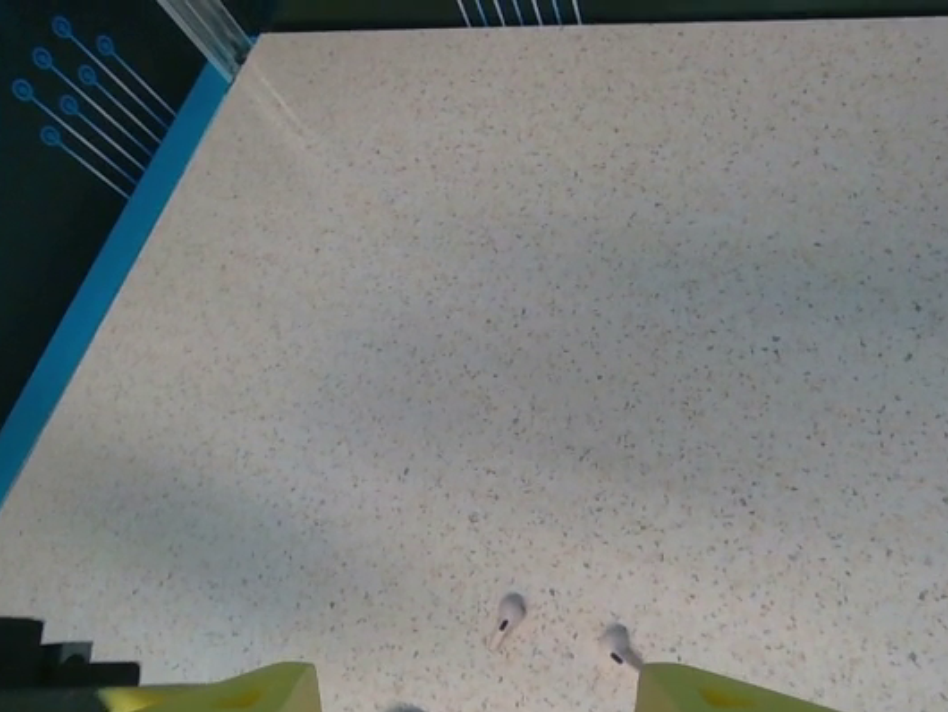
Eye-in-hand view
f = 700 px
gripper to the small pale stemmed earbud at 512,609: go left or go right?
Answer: right
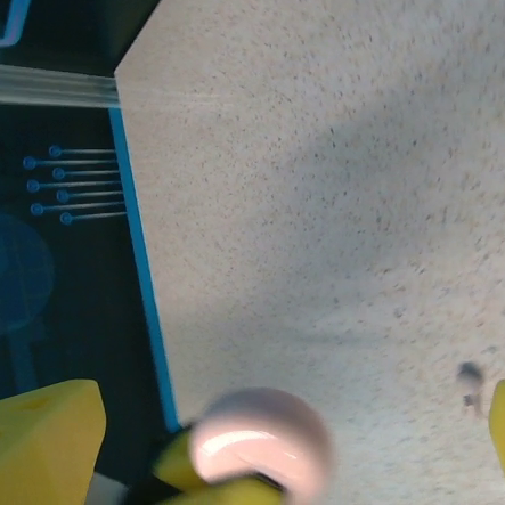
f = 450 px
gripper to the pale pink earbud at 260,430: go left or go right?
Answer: left
